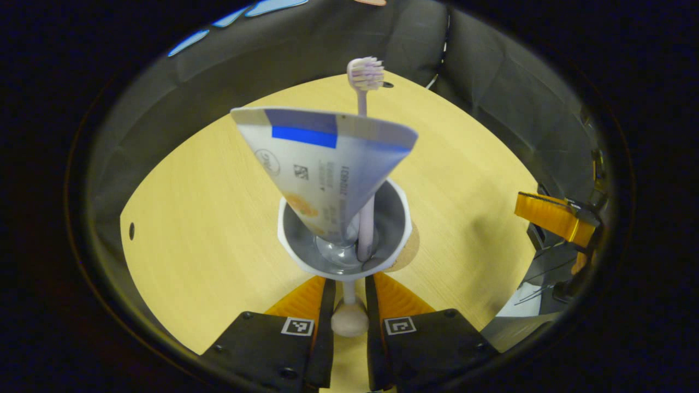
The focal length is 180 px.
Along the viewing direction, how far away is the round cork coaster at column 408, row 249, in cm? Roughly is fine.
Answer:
It's 20 cm away.
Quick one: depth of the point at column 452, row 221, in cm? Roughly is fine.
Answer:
Maybe 22 cm.
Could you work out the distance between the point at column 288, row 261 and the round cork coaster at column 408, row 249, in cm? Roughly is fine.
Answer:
Just about 15 cm.
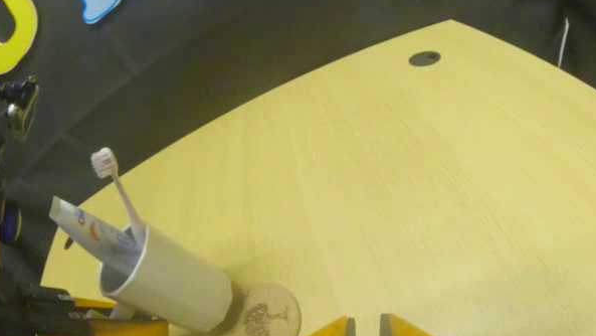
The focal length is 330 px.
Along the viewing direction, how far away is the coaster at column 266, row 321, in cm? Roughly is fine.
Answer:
It's 28 cm away.
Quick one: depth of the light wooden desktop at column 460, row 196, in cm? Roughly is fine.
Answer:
Maybe 28 cm.
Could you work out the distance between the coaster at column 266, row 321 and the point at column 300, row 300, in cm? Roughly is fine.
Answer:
Just about 4 cm.
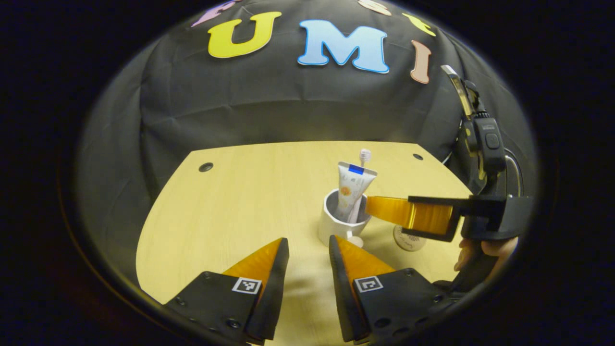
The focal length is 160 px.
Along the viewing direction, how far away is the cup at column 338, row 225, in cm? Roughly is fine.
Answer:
It's 20 cm away.
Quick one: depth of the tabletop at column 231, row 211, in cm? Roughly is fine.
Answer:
Maybe 31 cm.
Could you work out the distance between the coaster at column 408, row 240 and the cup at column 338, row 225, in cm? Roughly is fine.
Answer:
Just about 20 cm.
